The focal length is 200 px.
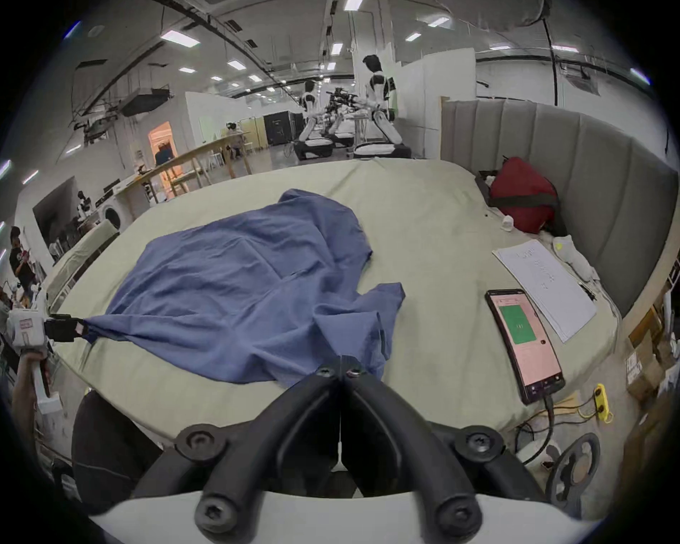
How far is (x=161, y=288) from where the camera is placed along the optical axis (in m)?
0.280

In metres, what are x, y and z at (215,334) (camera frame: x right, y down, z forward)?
(-0.148, 0.075, 0.205)

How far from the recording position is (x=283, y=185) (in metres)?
0.696

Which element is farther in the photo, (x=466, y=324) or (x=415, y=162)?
(x=415, y=162)

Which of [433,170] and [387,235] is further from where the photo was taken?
[433,170]

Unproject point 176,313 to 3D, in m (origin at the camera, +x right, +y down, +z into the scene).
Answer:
(-0.257, 0.064, 0.247)

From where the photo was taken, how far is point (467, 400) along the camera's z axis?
15.2 centimetres

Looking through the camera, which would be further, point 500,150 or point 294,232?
point 500,150

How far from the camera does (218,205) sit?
2.081 feet

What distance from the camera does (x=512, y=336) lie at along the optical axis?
18.2cm

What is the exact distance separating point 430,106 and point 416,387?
3357mm

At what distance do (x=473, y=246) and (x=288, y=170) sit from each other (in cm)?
92.3

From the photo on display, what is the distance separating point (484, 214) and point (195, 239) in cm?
71.8

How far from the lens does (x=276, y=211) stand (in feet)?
1.393

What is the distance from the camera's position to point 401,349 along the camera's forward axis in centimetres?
20.6

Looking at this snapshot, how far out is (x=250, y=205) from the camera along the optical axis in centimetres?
57.3

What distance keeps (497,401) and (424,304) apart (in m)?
0.152

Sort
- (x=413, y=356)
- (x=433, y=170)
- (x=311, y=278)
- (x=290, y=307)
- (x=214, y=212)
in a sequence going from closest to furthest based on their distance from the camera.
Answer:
(x=413, y=356) < (x=290, y=307) < (x=311, y=278) < (x=214, y=212) < (x=433, y=170)

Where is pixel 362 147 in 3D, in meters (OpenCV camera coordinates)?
(0.267, -1.502, 2.156)

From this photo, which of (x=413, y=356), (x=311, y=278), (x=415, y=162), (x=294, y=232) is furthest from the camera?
(x=415, y=162)

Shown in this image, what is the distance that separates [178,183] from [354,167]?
307.9cm

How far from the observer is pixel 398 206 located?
0.465m

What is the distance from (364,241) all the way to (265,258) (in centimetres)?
17.2
